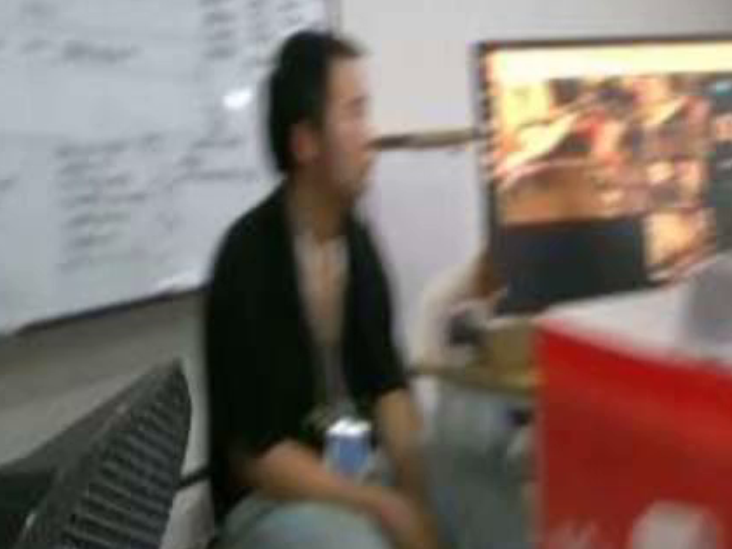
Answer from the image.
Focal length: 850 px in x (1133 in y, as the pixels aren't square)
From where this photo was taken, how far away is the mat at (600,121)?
not in view
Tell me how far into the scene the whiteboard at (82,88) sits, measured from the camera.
2.45 meters
